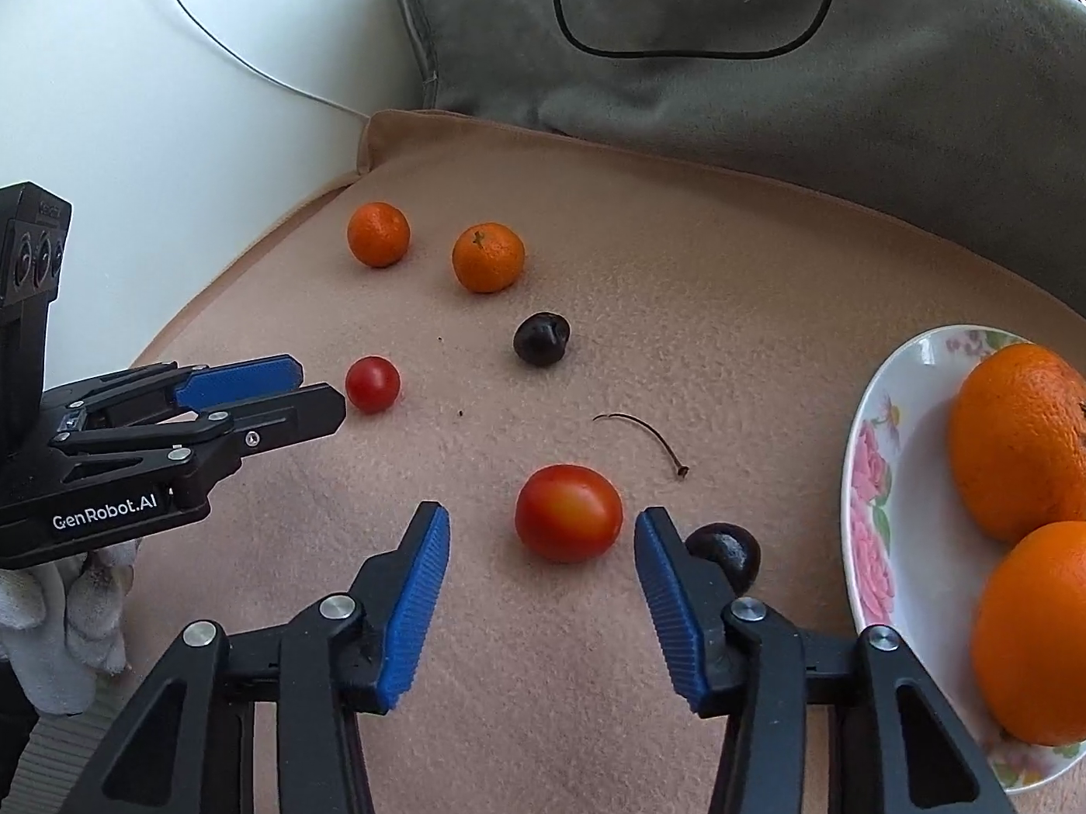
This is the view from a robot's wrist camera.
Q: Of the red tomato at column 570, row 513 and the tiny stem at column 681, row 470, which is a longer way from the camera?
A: the tiny stem
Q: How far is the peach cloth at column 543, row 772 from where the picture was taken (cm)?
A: 11 cm
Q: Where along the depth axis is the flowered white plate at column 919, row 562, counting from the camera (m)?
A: 0.11 m
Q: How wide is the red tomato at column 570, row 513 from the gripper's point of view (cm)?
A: 3 cm
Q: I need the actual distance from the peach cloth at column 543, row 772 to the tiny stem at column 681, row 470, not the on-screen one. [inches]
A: 4 in
